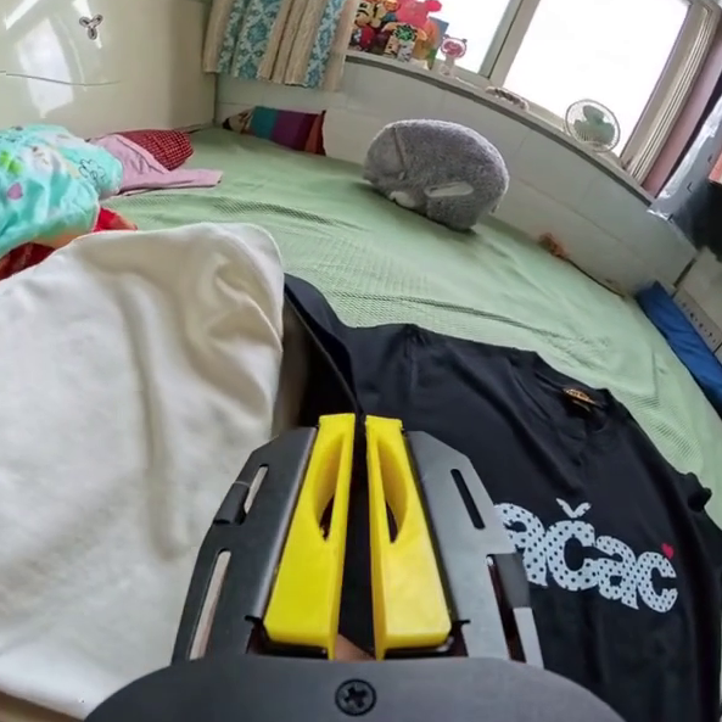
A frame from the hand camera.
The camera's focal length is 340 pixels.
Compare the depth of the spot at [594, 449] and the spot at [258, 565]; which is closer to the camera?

the spot at [258, 565]

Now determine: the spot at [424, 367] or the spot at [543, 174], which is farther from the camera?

the spot at [543, 174]

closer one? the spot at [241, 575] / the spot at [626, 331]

the spot at [241, 575]

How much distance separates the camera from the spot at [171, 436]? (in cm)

16.8cm

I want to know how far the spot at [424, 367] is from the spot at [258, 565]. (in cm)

36.3cm

